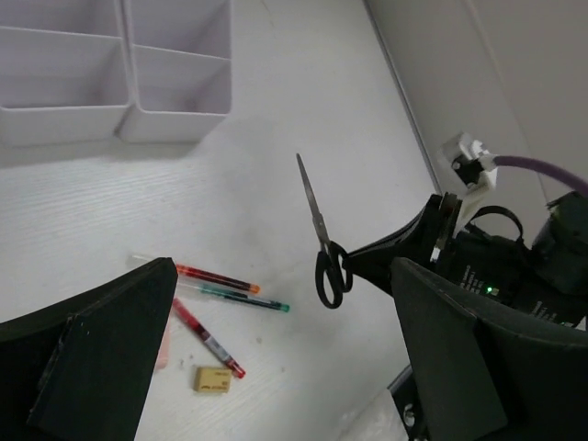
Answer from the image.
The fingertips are 9 inches off the table.
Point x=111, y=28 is 3 inches above the table.
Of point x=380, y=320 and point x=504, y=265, point x=380, y=320 is lower.
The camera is 14 inches above the table.
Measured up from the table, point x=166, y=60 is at 3 inches.
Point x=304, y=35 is 0 inches above the table.
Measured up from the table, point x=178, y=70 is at 3 inches.
